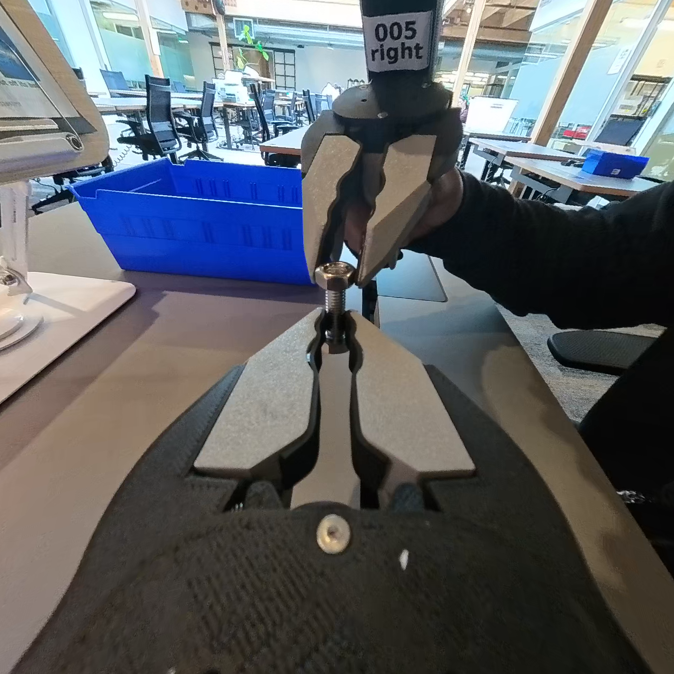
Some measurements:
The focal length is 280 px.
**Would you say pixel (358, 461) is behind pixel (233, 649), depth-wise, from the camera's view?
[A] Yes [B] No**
[A] Yes

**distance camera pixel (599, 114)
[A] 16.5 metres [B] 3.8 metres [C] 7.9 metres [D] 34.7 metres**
[B] 3.8 metres

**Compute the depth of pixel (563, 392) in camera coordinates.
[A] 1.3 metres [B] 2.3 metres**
[A] 1.3 metres

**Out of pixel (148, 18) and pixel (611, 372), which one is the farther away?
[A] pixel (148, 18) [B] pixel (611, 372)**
[A] pixel (148, 18)

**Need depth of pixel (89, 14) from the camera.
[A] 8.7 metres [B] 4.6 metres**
[B] 4.6 metres

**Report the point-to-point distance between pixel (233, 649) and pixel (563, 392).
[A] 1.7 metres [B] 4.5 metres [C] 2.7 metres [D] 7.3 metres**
[A] 1.7 metres

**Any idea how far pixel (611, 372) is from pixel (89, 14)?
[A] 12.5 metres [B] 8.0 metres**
[B] 8.0 metres

